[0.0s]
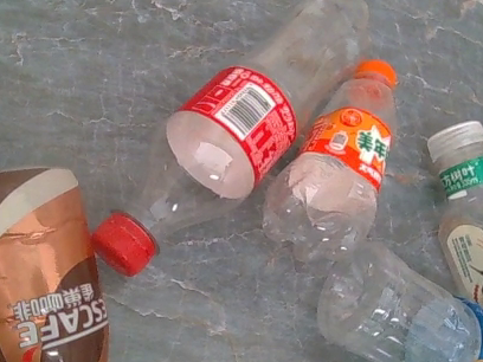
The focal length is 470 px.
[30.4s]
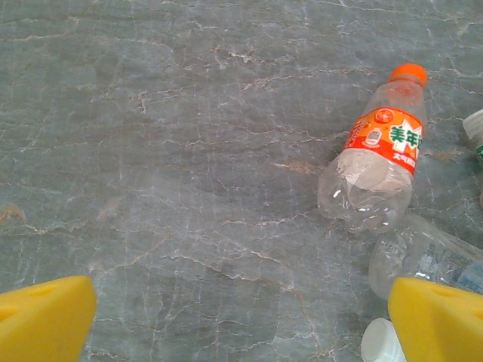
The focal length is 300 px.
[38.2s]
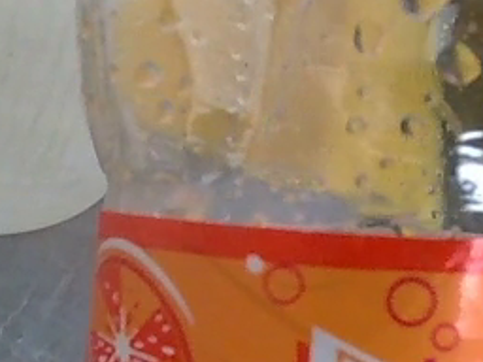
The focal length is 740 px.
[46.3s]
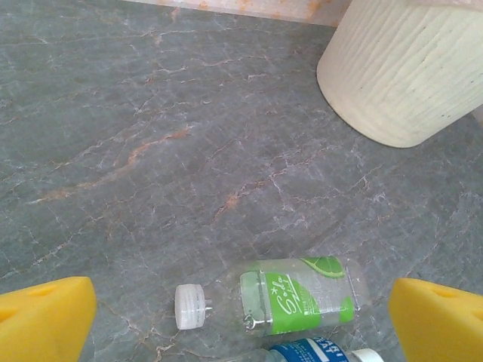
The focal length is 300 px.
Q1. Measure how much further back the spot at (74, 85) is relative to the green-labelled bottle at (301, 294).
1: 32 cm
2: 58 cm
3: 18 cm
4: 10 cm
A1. 4

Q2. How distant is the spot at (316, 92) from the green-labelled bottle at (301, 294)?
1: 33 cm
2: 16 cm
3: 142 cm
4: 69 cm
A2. 1

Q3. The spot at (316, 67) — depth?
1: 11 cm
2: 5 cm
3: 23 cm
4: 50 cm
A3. 4

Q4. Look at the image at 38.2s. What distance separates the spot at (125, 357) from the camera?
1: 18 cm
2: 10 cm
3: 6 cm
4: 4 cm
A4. 3

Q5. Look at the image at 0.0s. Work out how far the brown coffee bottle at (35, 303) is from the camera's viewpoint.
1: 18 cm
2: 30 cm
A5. 1

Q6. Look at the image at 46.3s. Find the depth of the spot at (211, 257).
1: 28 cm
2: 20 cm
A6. 1

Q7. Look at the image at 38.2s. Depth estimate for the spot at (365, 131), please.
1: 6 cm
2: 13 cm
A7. 1

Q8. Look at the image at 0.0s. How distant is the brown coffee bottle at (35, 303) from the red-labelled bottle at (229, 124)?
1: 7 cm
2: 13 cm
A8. 2

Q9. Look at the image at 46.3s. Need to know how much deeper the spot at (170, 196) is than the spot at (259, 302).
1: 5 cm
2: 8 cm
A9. 2

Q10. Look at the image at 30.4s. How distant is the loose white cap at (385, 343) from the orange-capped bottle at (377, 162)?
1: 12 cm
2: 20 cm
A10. 1

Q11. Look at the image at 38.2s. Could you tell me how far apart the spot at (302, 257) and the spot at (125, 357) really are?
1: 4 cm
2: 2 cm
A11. 2

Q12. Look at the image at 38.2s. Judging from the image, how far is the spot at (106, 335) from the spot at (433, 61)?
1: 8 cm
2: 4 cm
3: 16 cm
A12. 2

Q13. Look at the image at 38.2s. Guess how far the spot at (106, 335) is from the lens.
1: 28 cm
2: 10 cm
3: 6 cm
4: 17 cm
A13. 3

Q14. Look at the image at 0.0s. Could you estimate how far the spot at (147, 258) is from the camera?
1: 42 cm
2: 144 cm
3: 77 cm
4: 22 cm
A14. 4

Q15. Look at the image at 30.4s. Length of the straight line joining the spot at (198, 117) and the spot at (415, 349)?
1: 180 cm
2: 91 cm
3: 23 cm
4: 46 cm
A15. 3

